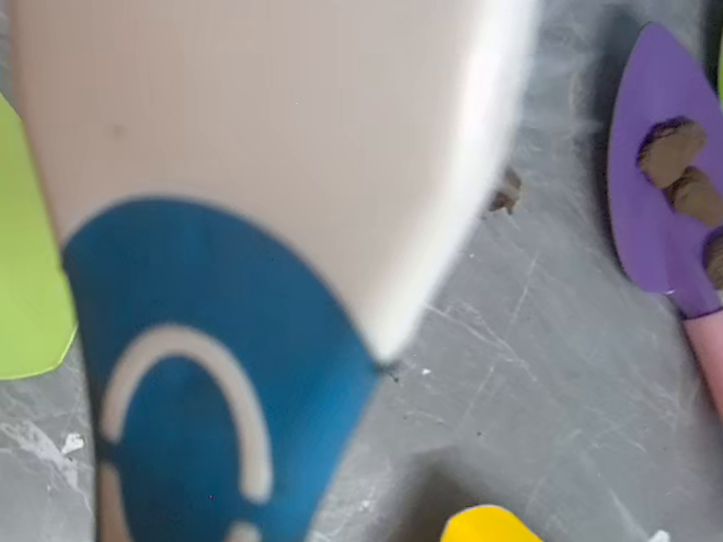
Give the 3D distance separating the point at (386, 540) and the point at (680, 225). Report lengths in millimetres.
It's about 179 mm.
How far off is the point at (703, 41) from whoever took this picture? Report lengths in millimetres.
Roughly 373 mm.
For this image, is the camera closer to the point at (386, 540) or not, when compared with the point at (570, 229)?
Yes.
